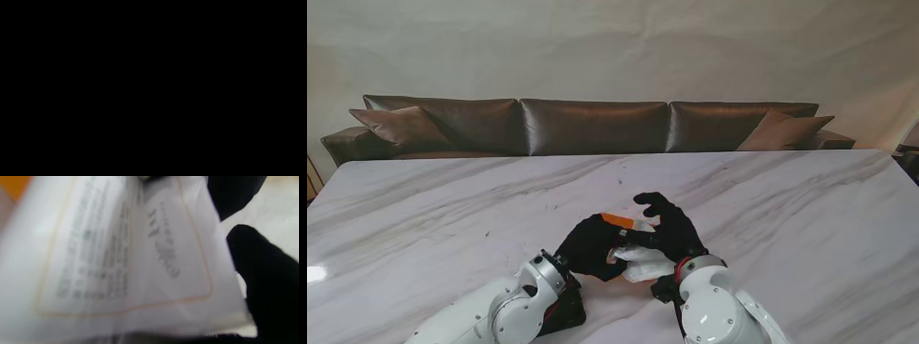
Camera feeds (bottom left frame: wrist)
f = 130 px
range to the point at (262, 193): 62 centimeters
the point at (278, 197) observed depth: 61 centimeters
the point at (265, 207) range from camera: 60 centimeters
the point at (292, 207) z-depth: 59 centimeters
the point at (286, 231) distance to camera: 56 centimeters
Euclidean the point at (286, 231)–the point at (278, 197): 20 centimeters
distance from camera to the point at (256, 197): 62 centimeters
